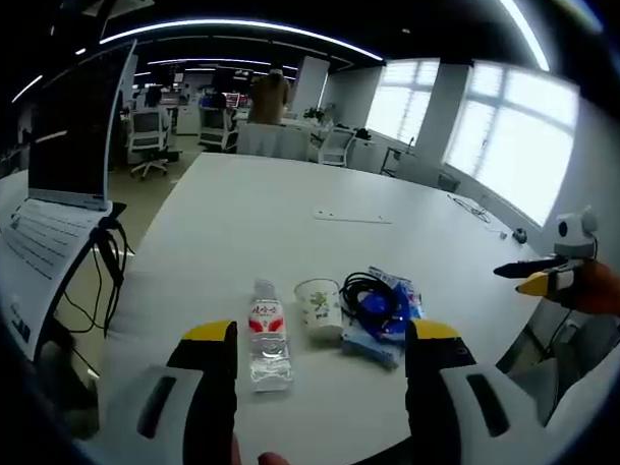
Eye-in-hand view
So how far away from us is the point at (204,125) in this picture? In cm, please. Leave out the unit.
233.9
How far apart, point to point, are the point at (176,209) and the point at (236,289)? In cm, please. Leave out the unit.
32.4
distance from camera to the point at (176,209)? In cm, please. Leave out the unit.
50.1
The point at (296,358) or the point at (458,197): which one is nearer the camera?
point at (296,358)
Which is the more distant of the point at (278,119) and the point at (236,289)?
point at (278,119)
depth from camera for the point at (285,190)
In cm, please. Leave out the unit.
74.3
